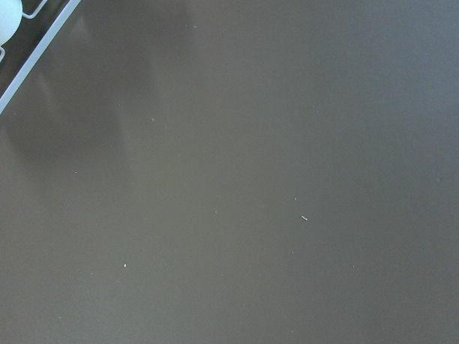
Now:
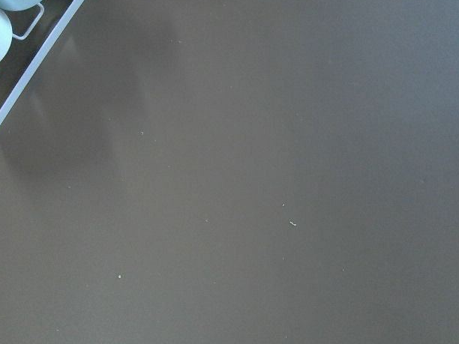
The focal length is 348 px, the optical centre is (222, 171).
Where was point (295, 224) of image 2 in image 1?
[306, 218]
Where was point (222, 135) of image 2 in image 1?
[235, 124]
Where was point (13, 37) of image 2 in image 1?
[23, 15]
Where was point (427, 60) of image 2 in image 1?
[448, 55]
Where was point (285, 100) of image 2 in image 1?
[301, 91]
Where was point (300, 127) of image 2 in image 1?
[315, 120]
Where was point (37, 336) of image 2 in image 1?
[39, 323]
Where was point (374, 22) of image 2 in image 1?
[396, 13]
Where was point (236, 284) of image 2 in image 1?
[244, 277]
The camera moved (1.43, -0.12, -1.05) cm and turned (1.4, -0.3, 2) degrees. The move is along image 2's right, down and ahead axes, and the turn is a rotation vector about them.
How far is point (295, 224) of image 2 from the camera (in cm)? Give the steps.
Match in image 1: (306, 218)
Lens distortion: small
With the camera's turn undone = (306, 218) rotated by (-1.4, 0.3, -2) degrees = (310, 224)
Disparity in x = 310 - 295 = 15 px
Pixels from centre = 310 - 222 = 88 px
Depth = (focal length * move right - pixels from centre * move ahead) / disparity = (348 * 1.43 - 88 * (-1.05)) / 15 = (497.64 - (-92.4)) / 15 = 590.04 / 15 = 39.3 cm
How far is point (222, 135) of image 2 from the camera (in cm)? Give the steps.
Match in image 1: (235, 124)
Lens distortion: small
With the camera's turn undone = (235, 124) rotated by (-1.4, 0.3, -2) degrees = (235, 132)
Disparity in x = 235 - 222 = 13 px
Pixels from centre = 235 - 222 = 13 px
Depth = (focal length * move right - pixels from centre * move ahead) / disparity = (348 * 1.43 - 13 * (-1.05)) / 13 = (497.64 - (-13.65)) / 13 = 511.29 / 13 = 39.3 cm
